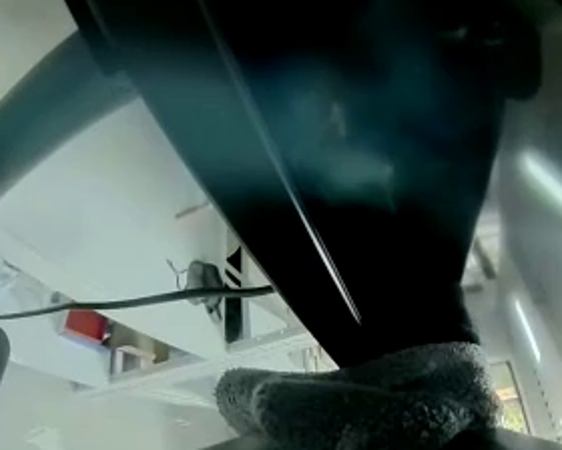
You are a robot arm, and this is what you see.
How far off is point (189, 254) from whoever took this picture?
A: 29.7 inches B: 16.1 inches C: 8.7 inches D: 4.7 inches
A: 29.7 inches
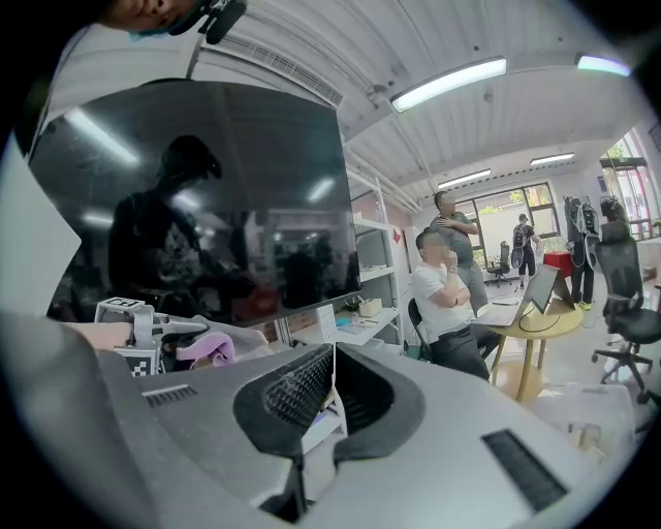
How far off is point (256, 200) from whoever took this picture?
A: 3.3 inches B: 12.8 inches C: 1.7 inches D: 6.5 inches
B: 12.8 inches
